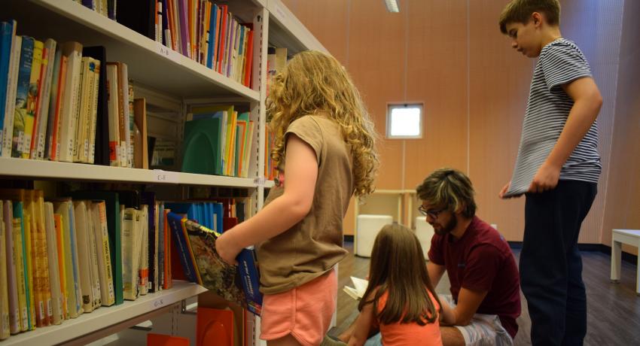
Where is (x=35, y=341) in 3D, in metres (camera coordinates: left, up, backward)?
(0.57, -0.34, -0.85)

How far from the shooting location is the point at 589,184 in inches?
47.7

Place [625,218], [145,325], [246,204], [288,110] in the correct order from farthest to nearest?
[625,218] → [145,325] → [246,204] → [288,110]

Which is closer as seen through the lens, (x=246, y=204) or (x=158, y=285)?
(x=158, y=285)

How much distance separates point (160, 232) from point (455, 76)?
5859 millimetres

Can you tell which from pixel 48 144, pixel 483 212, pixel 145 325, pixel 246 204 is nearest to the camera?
pixel 48 144

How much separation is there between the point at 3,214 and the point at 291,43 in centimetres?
157

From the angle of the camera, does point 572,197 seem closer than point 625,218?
Yes

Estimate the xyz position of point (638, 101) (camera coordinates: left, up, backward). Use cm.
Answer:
(-369, 83, -487)

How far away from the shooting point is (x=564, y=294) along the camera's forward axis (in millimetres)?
1175

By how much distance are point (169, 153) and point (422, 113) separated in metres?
5.14

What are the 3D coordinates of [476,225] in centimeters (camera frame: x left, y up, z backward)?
(-60, -20, -160)

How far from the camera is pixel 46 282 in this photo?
2.99 ft

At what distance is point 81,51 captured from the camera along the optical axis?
3.23 ft

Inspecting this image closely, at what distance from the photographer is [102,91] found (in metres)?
1.04

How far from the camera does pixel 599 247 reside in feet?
19.1

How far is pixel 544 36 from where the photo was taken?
1326mm

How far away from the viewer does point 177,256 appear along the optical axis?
4.29ft

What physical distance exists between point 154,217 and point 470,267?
1.08 m

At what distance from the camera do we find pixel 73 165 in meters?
0.92

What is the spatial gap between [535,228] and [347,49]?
19.3 ft

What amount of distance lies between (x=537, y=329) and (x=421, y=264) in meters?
0.41
